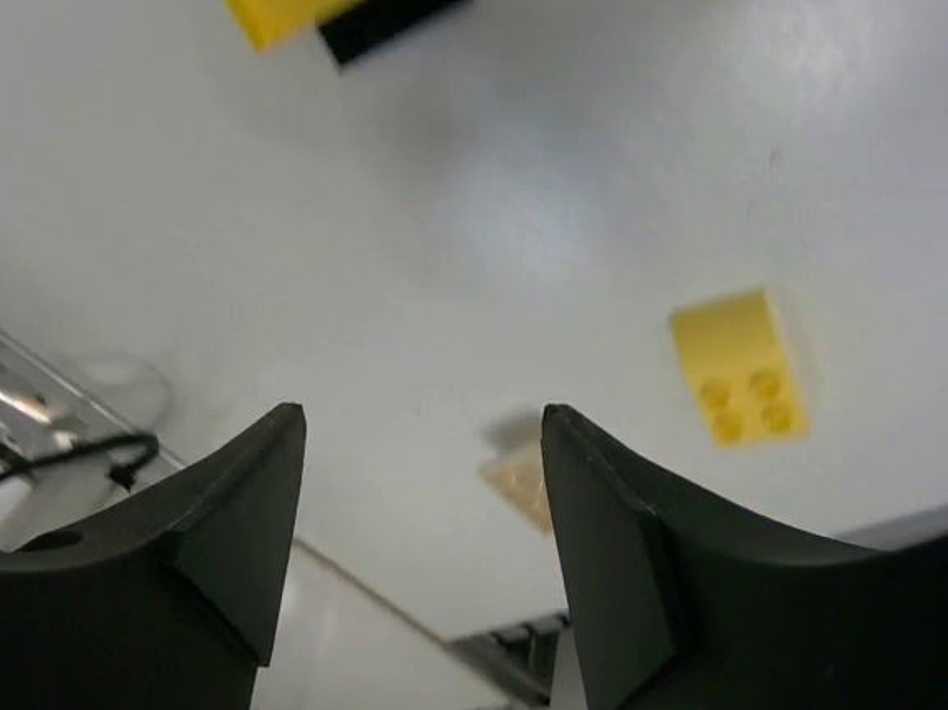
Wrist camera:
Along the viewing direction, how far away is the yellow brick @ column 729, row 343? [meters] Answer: 0.213
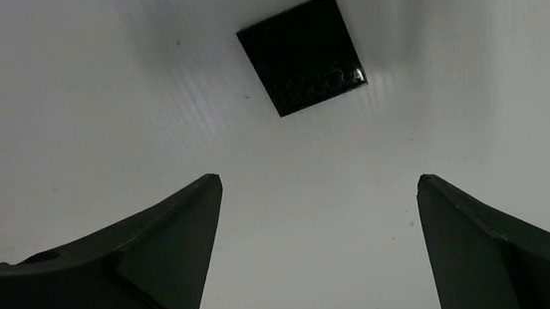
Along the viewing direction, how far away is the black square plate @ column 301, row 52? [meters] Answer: 0.185
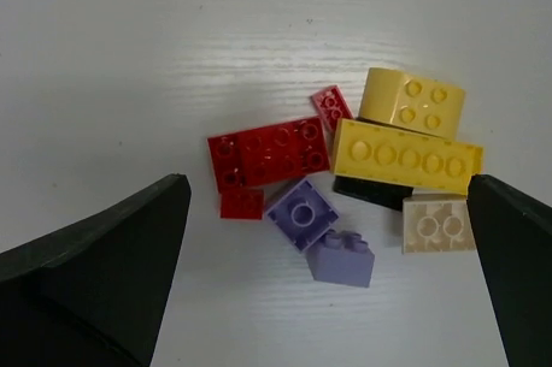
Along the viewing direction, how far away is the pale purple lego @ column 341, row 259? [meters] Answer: 0.259
